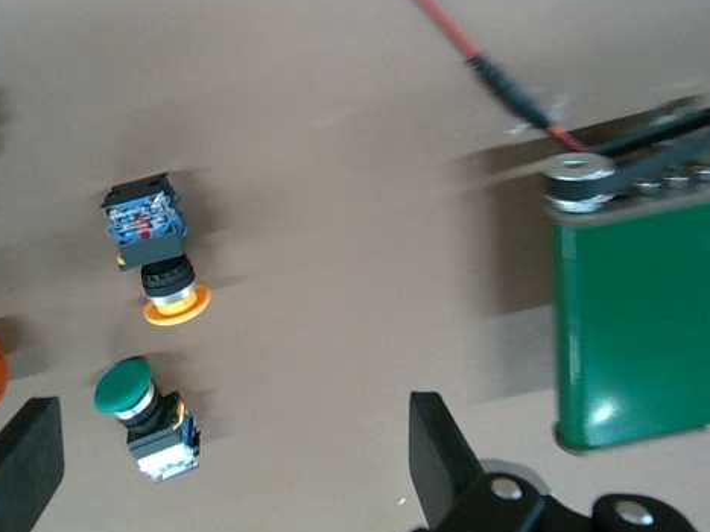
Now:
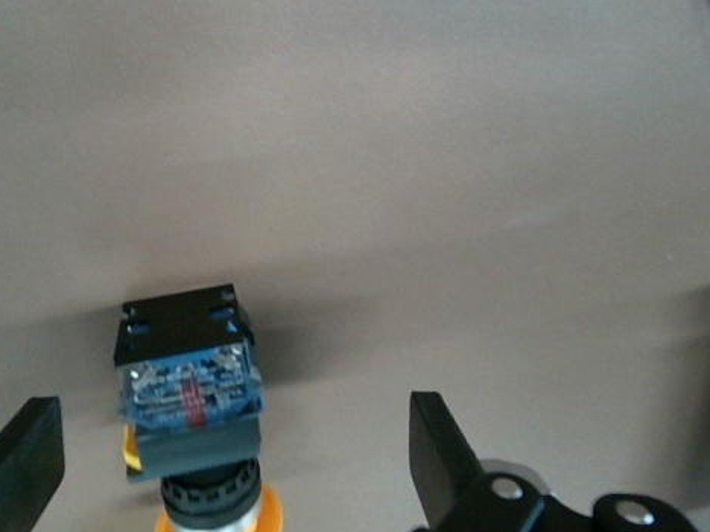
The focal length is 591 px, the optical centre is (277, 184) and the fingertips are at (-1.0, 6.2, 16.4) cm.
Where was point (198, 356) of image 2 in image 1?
[140, 201]
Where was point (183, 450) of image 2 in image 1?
[142, 252]
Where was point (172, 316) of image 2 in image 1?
[132, 187]
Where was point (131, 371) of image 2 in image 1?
[109, 210]
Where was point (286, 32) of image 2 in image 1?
[172, 36]
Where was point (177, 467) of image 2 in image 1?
[142, 261]
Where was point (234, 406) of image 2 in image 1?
[162, 227]
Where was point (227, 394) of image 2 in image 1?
[157, 220]
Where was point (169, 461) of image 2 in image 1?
[137, 258]
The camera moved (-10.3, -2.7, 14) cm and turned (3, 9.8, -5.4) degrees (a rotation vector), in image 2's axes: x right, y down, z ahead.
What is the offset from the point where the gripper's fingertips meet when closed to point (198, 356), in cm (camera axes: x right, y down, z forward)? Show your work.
Match in image 1: (140, 201)
Lens distortion: small
With the camera's turn undone = (140, 201) rotated by (-3, -9.8, 5.4) degrees = (25, 215)
Shift in x = 25 − 198 = -173 px
Pixels from centre = 25 − 277 = -252 px
Depth = (focal length × move right − pixels from centre × move ahead) / shift = (591 × (-10.3) − (-252) × 14) / (-173) = (-6087.3 − (-3528)) / (-173) = -2559.3 / (-173) = 14.8 cm
Right of the camera = (x − centre x) × depth / focal length = (198 − 277) × 14.8 / 591 = -2.0 cm
Down from the camera = (y − centre y) × depth / focal length = (356 − 184) × 14.8 / 591 = 4.3 cm
From the fingertips = (right, down, depth) − fingertips = (-2.0, 4.3, 14.8) − (-1.0, 6.2, 16.4) = (-1.0, -1.9, -1.6) cm
Would the fingertips close on that exact spot? no
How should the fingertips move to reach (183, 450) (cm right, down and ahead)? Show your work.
Match in image 1: (142, 252)
Lens distortion: small
With the camera's turn undone = (142, 252) rotated by (-3, -9.8, 5.4) degrees = (21, 270)
Shift in y = 270 − 450 = -180 px
Pixels from centre = 270 − 184 = 86 px
Depth = (focal length × move down − pixels from centre × move ahead) / shift = (591 × (-2.7) − 86 × 14) / (-180) = (-1595.7 − 1204) / (-180) = -2799.7 / (-180) = 15.6 cm
Right of the camera = (x − centre x) × depth / focal length = (183 − 277) × 15.6 / 591 = -2.5 cm
Down from the camera = (y − centre y) × depth / focal length = (450 − 184) × 15.6 / 591 = 7.0 cm
From the fingertips = (right, down, depth) − fingertips = (-2.5, 7.0, 15.6) − (-1.0, 6.2, 16.4) = (-1.5, 0.8, -0.8) cm
Would the fingertips close on that exact spot? yes
